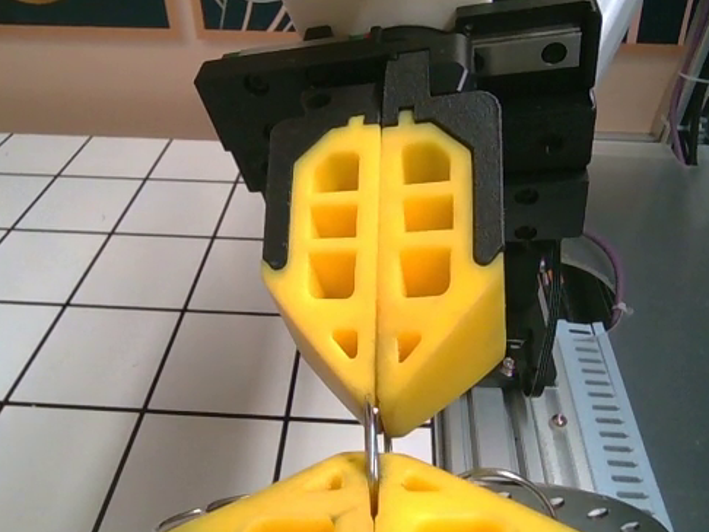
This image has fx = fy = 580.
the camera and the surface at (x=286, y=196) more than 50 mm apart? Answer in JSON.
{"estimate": true}
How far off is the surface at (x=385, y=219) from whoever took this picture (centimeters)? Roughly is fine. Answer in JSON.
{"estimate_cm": 12}
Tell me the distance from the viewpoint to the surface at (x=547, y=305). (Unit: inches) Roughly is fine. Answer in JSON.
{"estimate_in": 19}
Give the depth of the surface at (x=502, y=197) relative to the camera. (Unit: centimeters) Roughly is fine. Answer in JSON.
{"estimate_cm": 12}
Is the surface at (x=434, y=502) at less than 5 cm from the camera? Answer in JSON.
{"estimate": false}
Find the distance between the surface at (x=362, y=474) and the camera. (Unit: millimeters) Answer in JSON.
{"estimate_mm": 82}
